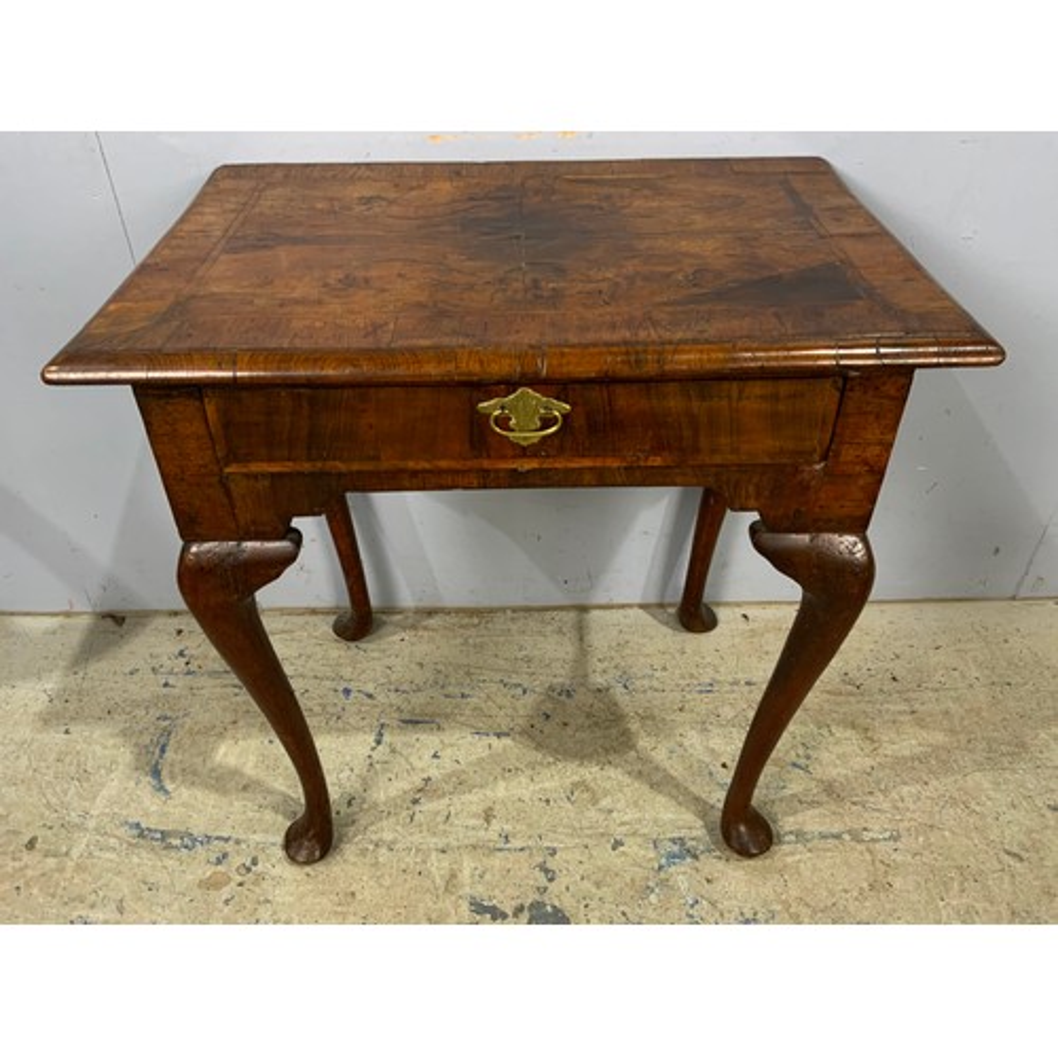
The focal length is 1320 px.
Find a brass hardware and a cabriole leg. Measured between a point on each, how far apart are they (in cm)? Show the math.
Brass hardware: at (525, 415), depth ≈ 111.7 cm
Cabriole leg: at (800, 657), depth ≈ 129.8 cm
Offset in the image plane ≈ 35.0 cm
Depth offset = 129.8 - 111.7 = 18.1 cm
Total distance = sqrt(offset in the image plane^2 + depth offset^2) = sqrt(35.0^2 + 18.1^2) = 39.4 cm
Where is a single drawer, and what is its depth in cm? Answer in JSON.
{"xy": [523, 430], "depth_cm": 112.7}
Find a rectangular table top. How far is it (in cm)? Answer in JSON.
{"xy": [519, 278], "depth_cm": 119.5}
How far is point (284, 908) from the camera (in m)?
1.457
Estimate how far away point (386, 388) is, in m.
1.108
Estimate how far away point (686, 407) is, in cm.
112.8
